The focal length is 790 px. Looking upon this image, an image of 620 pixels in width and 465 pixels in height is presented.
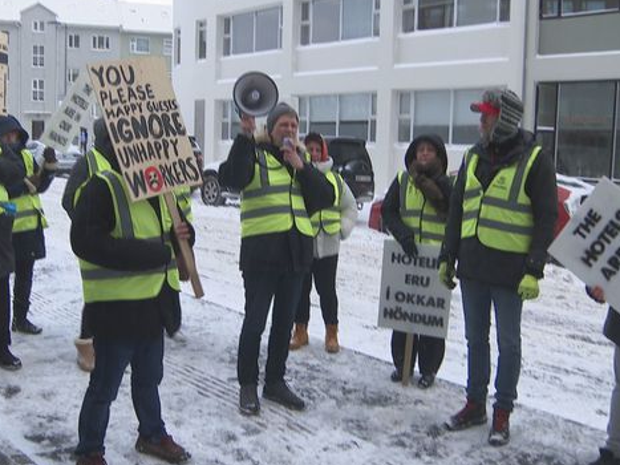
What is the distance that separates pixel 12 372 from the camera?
19.7ft

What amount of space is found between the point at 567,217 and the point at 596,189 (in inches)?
338

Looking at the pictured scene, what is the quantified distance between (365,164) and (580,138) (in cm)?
600

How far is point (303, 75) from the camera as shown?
1119 inches

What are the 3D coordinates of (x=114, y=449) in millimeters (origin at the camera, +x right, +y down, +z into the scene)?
(-1144, 1273, 4617)

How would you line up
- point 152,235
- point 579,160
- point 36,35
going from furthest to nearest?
point 36,35 → point 579,160 → point 152,235

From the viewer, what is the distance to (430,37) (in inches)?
954

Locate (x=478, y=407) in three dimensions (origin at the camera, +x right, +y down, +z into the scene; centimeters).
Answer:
(109, 114, 523)

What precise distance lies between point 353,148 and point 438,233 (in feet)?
46.3

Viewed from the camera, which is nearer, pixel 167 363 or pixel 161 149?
pixel 161 149

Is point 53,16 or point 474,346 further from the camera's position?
point 53,16

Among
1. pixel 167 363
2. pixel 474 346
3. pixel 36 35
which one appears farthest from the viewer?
pixel 36 35

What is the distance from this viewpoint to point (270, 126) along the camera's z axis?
5.35m

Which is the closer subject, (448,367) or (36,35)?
(448,367)

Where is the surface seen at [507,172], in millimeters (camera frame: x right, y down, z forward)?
(1207, -370, 4920)

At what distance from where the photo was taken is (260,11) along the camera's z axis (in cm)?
3066

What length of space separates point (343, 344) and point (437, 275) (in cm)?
146

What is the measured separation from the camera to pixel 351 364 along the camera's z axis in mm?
6559

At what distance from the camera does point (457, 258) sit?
5.28m

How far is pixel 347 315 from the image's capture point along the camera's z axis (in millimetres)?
8500

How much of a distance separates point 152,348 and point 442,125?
68.2 feet

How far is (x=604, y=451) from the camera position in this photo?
4.59m

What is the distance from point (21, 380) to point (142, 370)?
192cm
